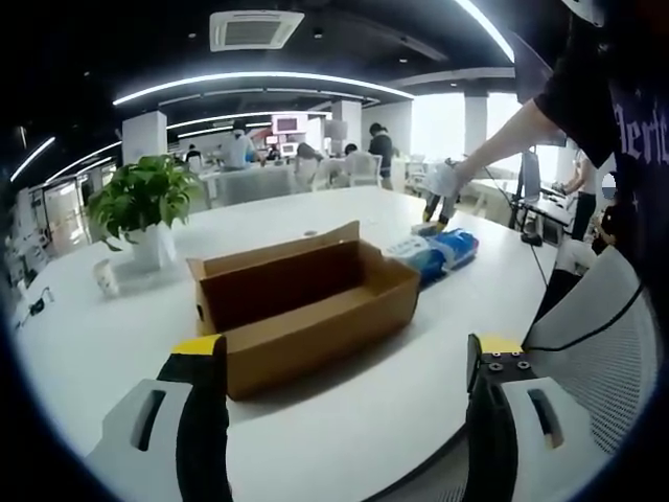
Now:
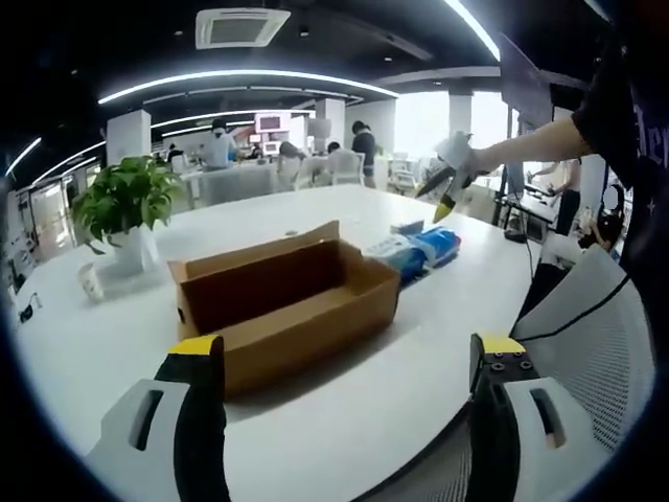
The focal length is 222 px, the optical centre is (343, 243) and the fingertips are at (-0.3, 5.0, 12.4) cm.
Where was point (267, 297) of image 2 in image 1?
[286, 296]
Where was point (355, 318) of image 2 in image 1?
[373, 318]
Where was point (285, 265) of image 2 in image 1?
[305, 264]
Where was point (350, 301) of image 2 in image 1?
[369, 301]
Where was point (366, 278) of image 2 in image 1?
[385, 279]
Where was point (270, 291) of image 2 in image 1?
[289, 290]
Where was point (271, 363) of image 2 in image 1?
[289, 361]
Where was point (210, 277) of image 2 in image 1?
[229, 275]
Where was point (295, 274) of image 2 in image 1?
[315, 273]
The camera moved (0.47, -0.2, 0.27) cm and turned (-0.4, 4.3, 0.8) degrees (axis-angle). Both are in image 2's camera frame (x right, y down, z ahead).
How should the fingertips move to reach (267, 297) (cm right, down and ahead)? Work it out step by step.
Same point in image 1: (286, 296)
Lens distortion: small
Without the rotation = (286, 296) rotated by (0.4, -4.3, -0.8) degrees = (269, 296)
Disparity in x = 269 - 267 = 2 px, too small to triangulate
Estimated depth ≈ 34.6 cm
Right of the camera ≈ -12.8 cm
Down from the camera ≈ 9.0 cm
From the fingertips = (right, down, depth) - fingertips = (-12.8, 9.0, 34.6) - (-0.3, 5.0, 12.4) = (-12.5, 4.0, 22.2) cm
Between the fingers? no
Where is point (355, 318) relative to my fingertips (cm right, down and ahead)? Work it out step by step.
Same point in image 1: (373, 318)
Lens distortion: small
Without the rotation = (373, 318) rotated by (0.4, -4.3, -0.8) degrees = (357, 315)
Disparity in y = 315 - 318 = -3 px, too small to triangulate
Estimated depth ≈ 26.7 cm
Right of the camera ≈ 1.5 cm
Down from the camera ≈ 9.4 cm
From the fingertips = (right, down, depth) - fingertips = (1.5, 9.4, 26.7) - (-0.3, 5.0, 12.4) = (1.8, 4.4, 14.3) cm
Between the fingers? no
